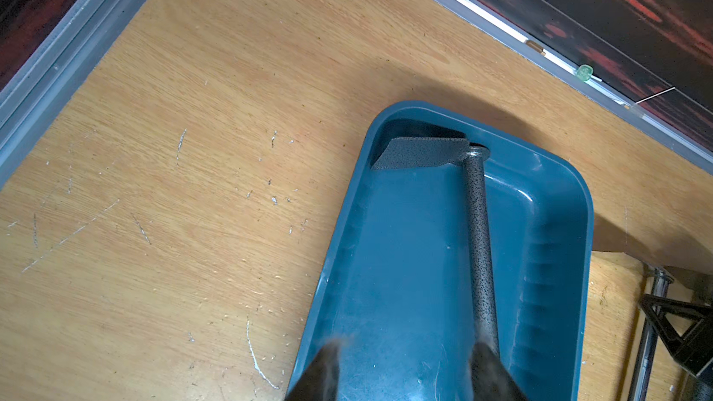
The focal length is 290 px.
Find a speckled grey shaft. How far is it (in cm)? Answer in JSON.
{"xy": [478, 245], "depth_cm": 29.6}
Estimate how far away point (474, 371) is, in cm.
8.9
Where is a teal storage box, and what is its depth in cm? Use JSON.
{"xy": [401, 267], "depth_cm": 31.4}
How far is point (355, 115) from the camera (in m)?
0.334
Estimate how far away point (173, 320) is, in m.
0.262
